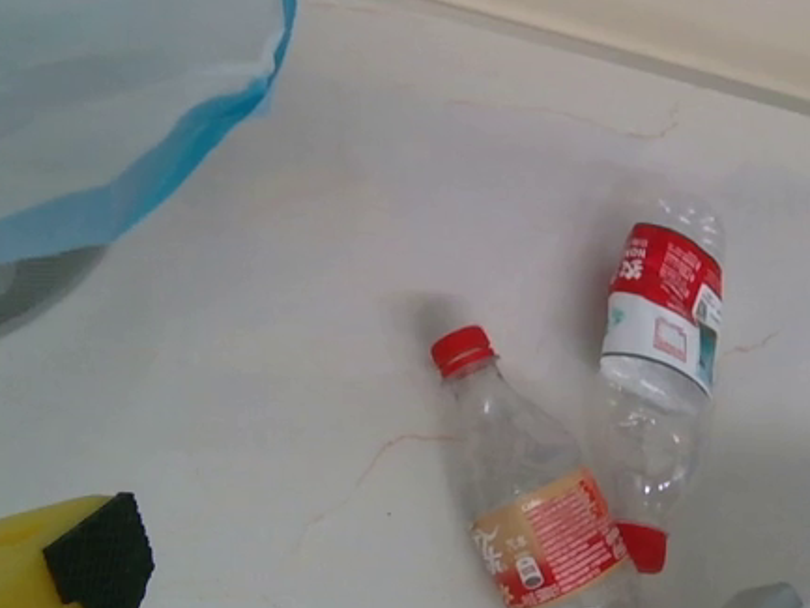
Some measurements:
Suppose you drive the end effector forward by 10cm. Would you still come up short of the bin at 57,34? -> no
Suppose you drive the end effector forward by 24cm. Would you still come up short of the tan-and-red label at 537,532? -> no
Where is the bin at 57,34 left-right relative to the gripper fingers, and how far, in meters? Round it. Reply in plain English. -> The TCP must translate sideways to align with the bin at 57,34, by 0.09m to the left.
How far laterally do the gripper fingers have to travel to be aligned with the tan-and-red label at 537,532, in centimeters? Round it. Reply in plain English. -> The left/right gap between the gripper fingers and the tan-and-red label at 537,532 measures 2cm to the right.
